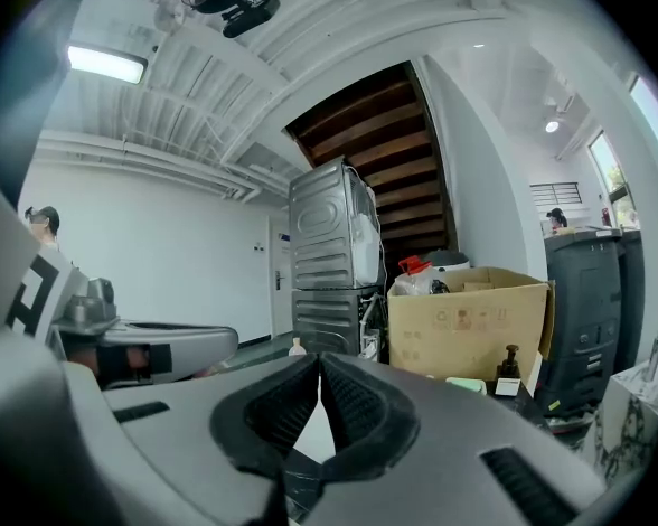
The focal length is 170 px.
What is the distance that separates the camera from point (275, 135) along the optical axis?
1.42 m

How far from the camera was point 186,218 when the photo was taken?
169.7 centimetres

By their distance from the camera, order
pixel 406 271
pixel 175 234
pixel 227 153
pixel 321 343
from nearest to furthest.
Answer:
pixel 406 271 < pixel 321 343 < pixel 227 153 < pixel 175 234

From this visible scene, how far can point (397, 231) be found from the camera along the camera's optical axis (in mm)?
2212

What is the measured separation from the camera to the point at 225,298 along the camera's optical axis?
2027 mm

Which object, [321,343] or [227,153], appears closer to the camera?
[321,343]

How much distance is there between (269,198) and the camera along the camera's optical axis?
2.77 m

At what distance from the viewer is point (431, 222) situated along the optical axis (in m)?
1.98

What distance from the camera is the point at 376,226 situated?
1.22 meters

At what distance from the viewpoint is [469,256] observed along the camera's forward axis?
1429 millimetres

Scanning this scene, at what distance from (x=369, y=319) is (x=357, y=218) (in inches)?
23.29

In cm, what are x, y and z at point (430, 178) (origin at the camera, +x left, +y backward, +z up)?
(-109.6, -158.5, 91.2)

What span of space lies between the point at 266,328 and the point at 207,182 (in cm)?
232.9

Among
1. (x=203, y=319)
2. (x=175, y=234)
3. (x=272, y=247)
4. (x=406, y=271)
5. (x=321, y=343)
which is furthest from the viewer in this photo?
(x=272, y=247)

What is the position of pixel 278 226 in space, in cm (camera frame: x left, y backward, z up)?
(91.4, -293.7, 66.2)

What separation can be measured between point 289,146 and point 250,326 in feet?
7.93

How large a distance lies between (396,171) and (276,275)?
2311mm

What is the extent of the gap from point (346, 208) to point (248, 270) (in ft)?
6.50

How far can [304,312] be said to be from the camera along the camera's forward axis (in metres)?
1.06

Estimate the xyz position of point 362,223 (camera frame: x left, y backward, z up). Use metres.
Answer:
(-0.204, -1.022, 0.245)

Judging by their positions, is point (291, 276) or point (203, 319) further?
point (203, 319)

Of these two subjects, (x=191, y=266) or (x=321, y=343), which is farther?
(x=191, y=266)

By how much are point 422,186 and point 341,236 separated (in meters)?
1.38
